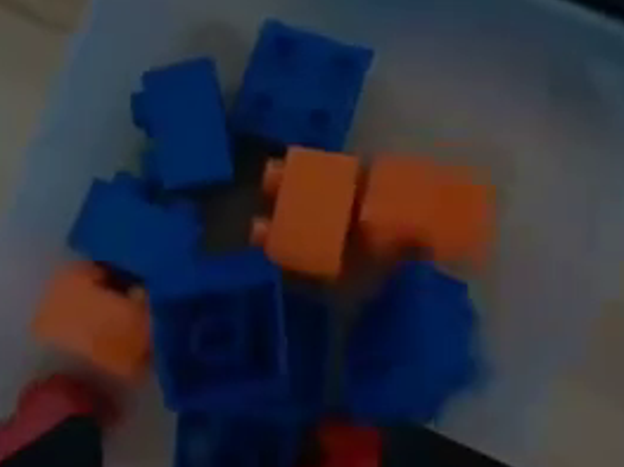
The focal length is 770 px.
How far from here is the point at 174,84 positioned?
20.4 cm

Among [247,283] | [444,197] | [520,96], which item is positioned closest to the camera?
[247,283]

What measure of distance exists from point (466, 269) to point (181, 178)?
0.285 feet

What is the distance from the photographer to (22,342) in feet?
0.747

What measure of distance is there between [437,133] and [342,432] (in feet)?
0.298

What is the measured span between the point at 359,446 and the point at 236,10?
0.132m

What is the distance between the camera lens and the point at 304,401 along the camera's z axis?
20.3 centimetres

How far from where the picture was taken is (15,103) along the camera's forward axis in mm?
233

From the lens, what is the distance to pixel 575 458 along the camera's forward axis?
23.7 cm

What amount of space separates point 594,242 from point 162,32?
0.142 meters

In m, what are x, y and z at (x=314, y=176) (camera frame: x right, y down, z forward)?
(0.000, -0.014, 0.204)

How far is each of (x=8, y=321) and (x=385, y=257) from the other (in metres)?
0.116

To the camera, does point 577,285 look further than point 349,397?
Yes

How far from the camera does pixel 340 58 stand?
218 mm

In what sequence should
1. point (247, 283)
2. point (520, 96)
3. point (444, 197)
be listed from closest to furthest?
point (247, 283), point (444, 197), point (520, 96)

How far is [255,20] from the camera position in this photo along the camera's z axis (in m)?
0.237

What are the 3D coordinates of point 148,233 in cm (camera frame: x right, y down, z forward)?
(-4.3, 0.0, 20.0)

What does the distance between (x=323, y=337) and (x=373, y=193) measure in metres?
0.040

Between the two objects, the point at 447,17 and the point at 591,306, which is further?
the point at 591,306

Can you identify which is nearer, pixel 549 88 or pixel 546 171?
pixel 549 88

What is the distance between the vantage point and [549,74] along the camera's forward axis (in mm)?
209

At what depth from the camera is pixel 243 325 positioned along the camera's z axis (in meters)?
0.183

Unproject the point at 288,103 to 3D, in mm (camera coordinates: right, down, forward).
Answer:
(-7, -35, 215)
